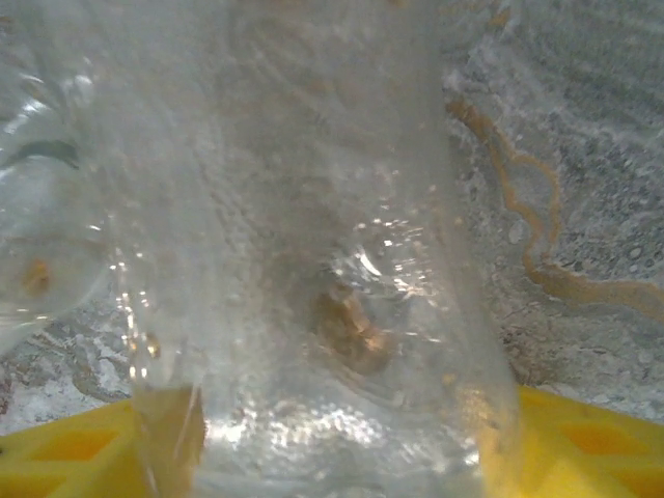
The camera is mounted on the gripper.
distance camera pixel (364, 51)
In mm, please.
87 millimetres
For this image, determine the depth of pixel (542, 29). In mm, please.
79 millimetres
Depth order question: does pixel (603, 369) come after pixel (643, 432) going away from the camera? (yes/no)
yes
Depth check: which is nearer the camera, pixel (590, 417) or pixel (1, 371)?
pixel (590, 417)
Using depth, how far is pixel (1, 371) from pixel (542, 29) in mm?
182 millimetres
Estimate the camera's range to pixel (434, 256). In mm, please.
94 millimetres
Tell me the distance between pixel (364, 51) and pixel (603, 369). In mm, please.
91 millimetres
